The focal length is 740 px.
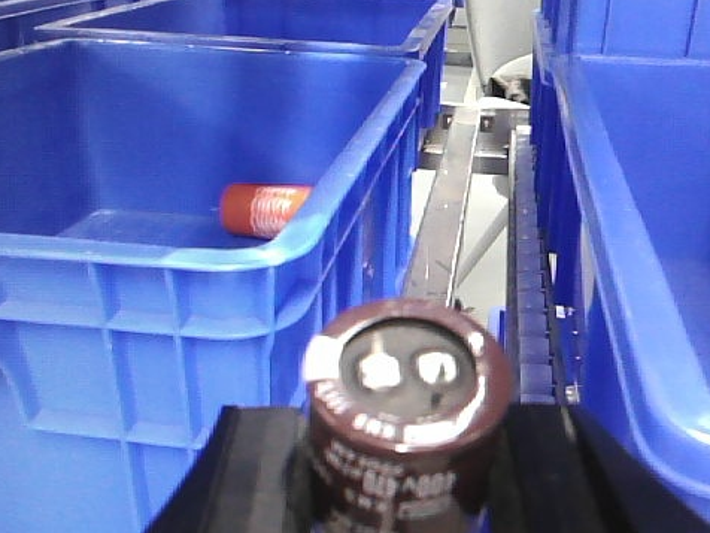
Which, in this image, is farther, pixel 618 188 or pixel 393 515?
pixel 618 188

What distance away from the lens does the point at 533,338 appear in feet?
1.752

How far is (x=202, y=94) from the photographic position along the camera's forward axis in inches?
25.34

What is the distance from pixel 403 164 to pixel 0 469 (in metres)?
0.322

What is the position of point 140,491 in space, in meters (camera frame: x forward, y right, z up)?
(0.299, -0.083, -0.088)

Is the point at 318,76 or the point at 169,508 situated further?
the point at 318,76

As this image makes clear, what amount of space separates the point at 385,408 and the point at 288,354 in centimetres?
19.6

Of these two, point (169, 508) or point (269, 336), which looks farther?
point (269, 336)

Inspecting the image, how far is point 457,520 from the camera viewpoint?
0.332 feet

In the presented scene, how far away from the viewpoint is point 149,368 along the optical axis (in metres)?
0.270

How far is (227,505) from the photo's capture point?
0.089 meters

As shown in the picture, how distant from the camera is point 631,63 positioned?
561mm

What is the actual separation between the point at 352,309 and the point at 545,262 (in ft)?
1.852

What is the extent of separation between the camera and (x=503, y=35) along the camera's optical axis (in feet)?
5.056

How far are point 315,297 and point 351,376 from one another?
0.202 m

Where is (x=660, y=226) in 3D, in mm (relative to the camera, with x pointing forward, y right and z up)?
(613, 256, 34)

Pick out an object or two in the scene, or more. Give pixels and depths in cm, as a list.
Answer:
- red cylinder (263, 203): 66.3 cm
- dark brown cylindrical capacitor (404, 450): 8.9 cm

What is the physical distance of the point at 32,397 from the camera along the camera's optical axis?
285 millimetres
